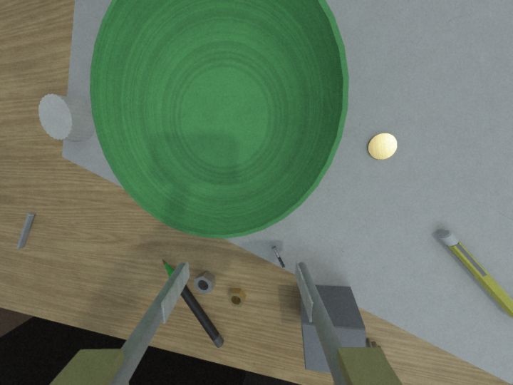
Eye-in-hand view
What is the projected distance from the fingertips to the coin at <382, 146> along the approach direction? 0.022 meters
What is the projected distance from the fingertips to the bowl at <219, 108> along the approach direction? 0.050 meters
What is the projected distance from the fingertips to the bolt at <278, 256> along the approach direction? 0.039 meters
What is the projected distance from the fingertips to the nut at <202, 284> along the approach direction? 0.058 meters
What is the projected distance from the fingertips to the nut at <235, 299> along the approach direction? 0.050 meters
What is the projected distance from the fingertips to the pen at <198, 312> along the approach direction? 0.055 meters
